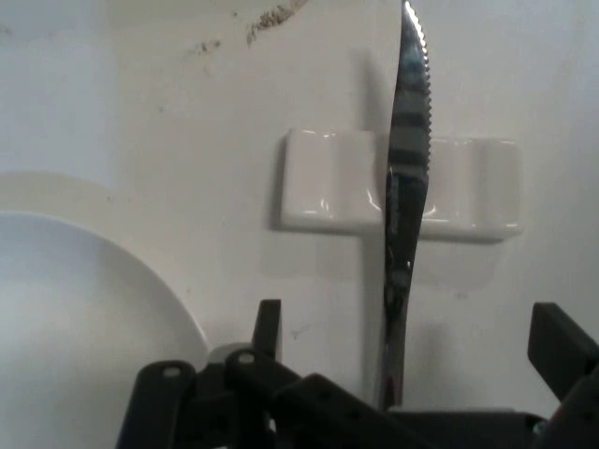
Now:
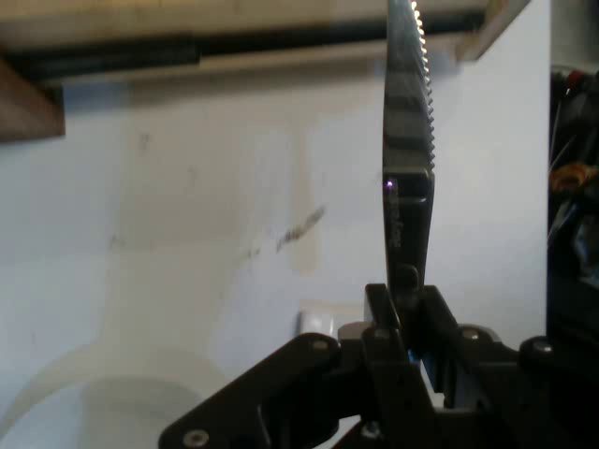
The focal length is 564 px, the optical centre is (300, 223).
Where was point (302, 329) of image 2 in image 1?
[288, 156]
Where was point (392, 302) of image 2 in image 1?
on the gripper
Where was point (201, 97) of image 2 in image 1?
out of view
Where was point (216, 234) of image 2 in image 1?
[152, 16]
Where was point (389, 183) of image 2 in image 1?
moved
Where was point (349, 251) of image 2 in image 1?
[362, 42]
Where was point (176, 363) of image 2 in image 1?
[93, 211]
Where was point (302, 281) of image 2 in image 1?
[288, 88]
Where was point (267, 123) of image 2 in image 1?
out of view
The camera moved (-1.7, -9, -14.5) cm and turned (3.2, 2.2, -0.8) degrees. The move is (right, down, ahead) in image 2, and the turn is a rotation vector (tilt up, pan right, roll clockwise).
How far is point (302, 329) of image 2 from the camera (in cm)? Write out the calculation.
Match in image 1: (288, 156)
Lens distortion: small
With the camera's turn undone = (288, 156) rotated by (-3.2, -2.2, 0.8) degrees = (267, 187)
Shift in y = 187 - 329 = -142 px
Pixels from centre = 187 - 223 = -36 px
Depth = (focal length * move down - pixels from centre * move ahead) / shift = (564 * (-9) - (-36) * (-14.5)) / (-142) = (-5076 - 522) / (-142) = -5598 / (-142) = 39.4 cm
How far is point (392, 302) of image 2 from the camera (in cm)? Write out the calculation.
Match in image 1: it moves with the camera, so can't triangulate
Estimated depth: about 17.0 cm
